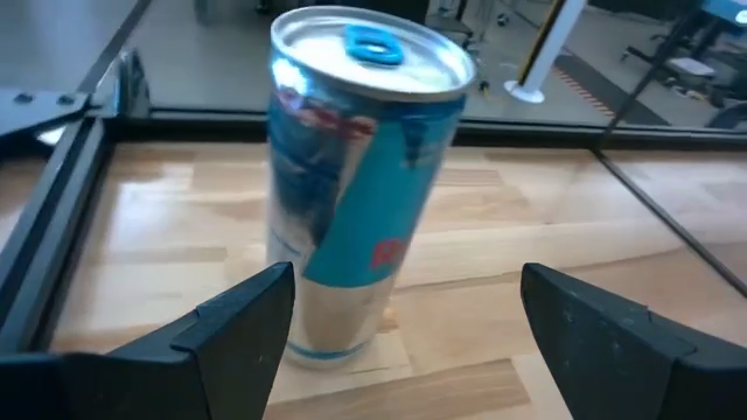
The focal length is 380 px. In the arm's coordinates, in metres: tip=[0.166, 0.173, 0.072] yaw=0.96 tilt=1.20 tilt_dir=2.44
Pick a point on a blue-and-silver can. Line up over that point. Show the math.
Blue-and-silver can: pixel (356, 175)
Where the gripper would land: (356, 394)
Offset right in the image: about -0.021 m
Offset up in the image: about 0.011 m
Image right, in the arm's axes = (cos(yaw), sin(yaw)) = (cos(0.96), sin(0.96)) = (0.574, 0.819)
Image up, in the arm's axes = (-sin(yaw), cos(yaw)) = (-0.819, 0.574)
Move = offset right * image right + offset up * image up = -0.021 * (0.574, 0.819) + 0.011 * (-0.819, 0.574) = (-0.021, -0.011) m
New position = tip + move = (0.166, 0.173) + (-0.021, -0.011) = (0.145, 0.162) m
Distance to move = sqrt((-0.021)^2 + (-0.011)^2) = 0.024 m
Lined up already (within 0.02 m)? 0.024 >= 0.02, so no
